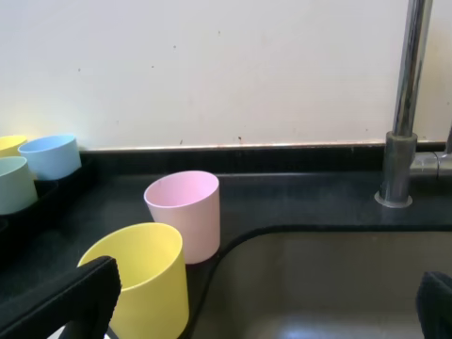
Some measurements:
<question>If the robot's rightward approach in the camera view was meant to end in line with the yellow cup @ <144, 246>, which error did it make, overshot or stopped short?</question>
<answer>overshot</answer>
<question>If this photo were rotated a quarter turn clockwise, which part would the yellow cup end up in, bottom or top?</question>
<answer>top</answer>
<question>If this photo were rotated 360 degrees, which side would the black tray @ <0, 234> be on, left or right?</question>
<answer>left</answer>
